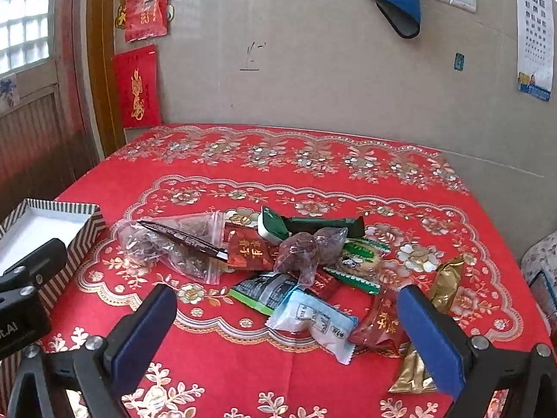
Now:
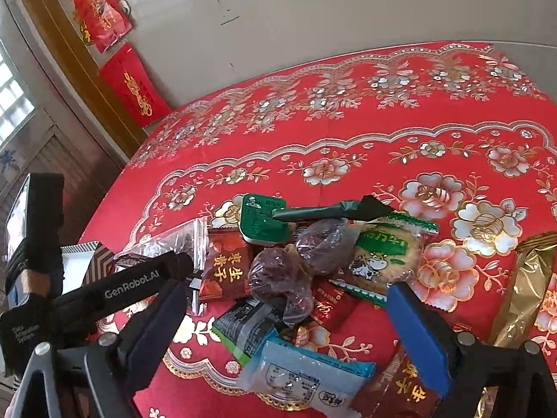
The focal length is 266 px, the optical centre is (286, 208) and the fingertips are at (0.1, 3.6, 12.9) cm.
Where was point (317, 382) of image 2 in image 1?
[329, 319]
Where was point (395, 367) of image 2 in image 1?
[375, 314]
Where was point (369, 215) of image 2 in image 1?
[353, 232]
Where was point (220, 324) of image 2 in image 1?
[241, 287]
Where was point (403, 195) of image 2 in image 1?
[366, 232]
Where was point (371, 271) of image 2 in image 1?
[354, 262]
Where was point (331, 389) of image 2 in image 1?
[337, 326]
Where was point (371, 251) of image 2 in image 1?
[352, 253]
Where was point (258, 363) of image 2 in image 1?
[287, 306]
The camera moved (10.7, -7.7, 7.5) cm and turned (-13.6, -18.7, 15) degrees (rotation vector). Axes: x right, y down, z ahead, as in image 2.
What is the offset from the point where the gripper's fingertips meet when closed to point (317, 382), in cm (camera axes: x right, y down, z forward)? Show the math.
Match in image 1: (329, 319)
Lens distortion: too large to triangulate
Estimated depth ≈ 13.1 cm
Right of the camera ≈ 1.8 cm
Down from the camera ≈ 10.2 cm
Offset = (right, down, depth) − fingertips = (1.8, 10.2, 13.1) − (0.1, 3.6, 12.9) = (1.7, 6.6, 0.2) cm
Would the fingertips close on that exact spot? no
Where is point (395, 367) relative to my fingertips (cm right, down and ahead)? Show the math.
Match in image 1: (375, 314)
Lens distortion: too large to triangulate
Estimated depth ≈ 12.4 cm
Right of the camera ≈ 6.3 cm
Down from the camera ≈ 9.2 cm
Offset = (right, down, depth) − fingertips = (6.3, 9.2, 12.4) − (0.1, 3.6, 12.9) = (6.2, 5.6, -0.5) cm
Would the fingertips close on that exact spot? no
